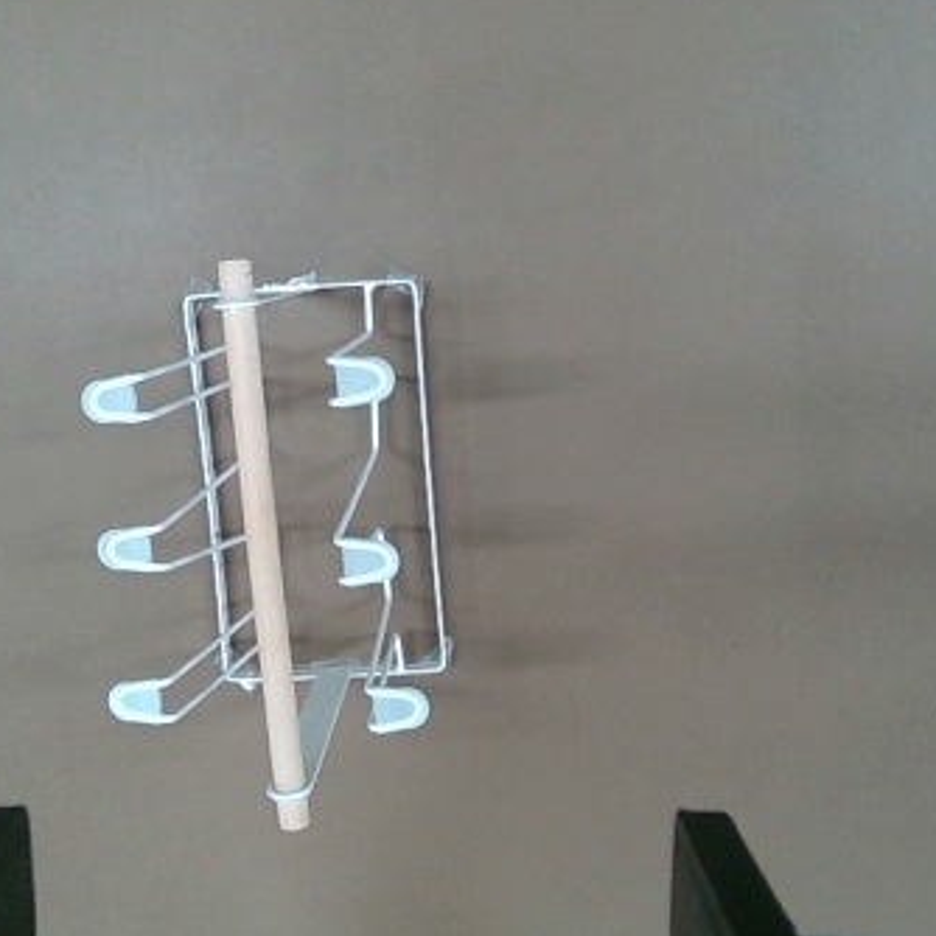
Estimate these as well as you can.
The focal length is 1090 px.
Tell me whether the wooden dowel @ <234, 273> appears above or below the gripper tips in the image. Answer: Above.
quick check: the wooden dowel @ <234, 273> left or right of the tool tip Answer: Left.
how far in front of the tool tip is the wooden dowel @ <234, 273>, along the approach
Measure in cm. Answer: ~28.5 cm.
